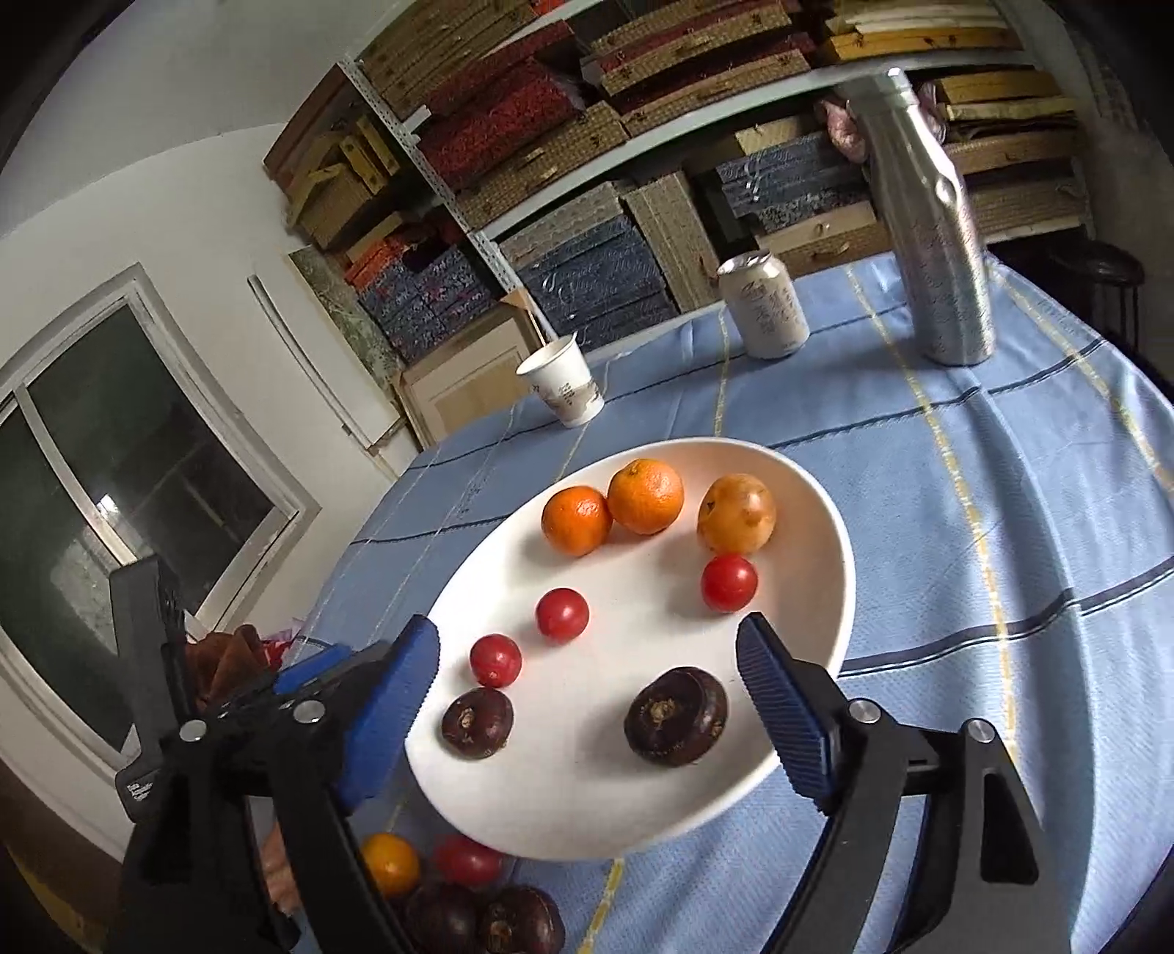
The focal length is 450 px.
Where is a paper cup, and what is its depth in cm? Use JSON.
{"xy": [556, 369], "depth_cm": 44.6}
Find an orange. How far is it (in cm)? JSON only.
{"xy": [646, 494], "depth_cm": 25.8}
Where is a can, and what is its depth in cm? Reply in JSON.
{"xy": [756, 286], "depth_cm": 32.7}
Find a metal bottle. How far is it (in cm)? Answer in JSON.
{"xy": [919, 194], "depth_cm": 17.5}
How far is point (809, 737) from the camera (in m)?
0.070
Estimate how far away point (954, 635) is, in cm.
13.4
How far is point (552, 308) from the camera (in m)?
1.308
